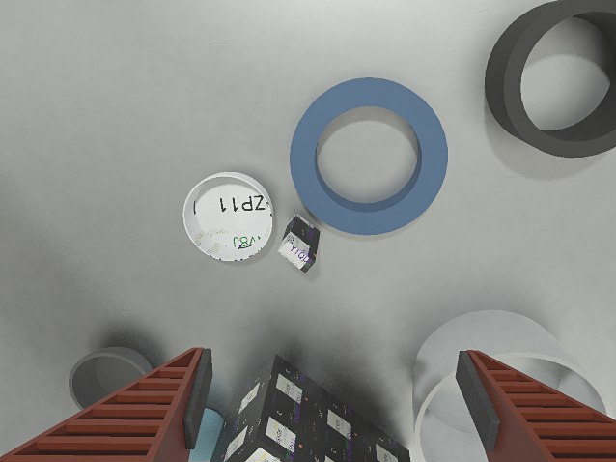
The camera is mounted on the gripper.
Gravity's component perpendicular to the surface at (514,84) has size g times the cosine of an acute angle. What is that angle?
0 degrees
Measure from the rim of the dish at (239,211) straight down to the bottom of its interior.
2.0 centimeters
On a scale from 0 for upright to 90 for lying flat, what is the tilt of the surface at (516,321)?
7 degrees
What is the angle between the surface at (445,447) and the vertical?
6 degrees
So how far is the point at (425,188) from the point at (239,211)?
14.2 centimeters
